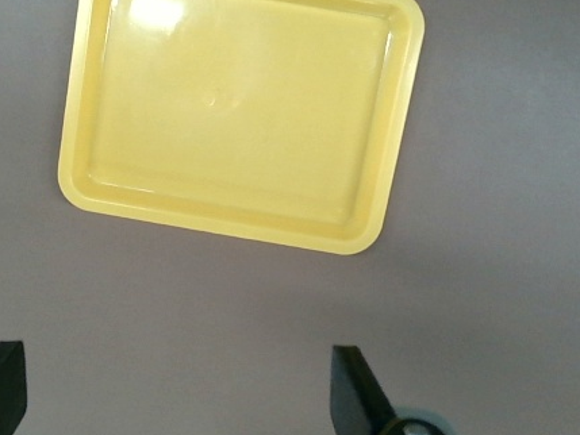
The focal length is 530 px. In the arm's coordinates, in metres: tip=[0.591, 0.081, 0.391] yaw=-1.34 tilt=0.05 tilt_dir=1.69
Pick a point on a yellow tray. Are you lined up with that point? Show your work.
Yellow tray: pixel (239, 92)
Where the gripper would land: (223, 180)
Error right in the picture ≈ 0.019 m
Error up in the picture ≈ 0.092 m
Picture right, in the arm's axes = (cos(yaw), sin(yaw)) = (cos(-1.34), sin(-1.34)) = (0.229, -0.973)
Picture up, in the arm's axes = (-sin(yaw), cos(yaw)) = (0.973, 0.229)
Move = error right · picture right + error up · picture up = 0.019 · (0.229, -0.973) + 0.092 · (0.973, 0.229) = (0.094, 0.003) m
Target = tip + move = (0.591, 0.081) + (0.094, 0.003) = (0.685, 0.084) m
Length of the move = √(0.094² + 0.003²) = 0.094 m
Lined up (within 0.02 m)? 0.094 ≥ 0.02, so no
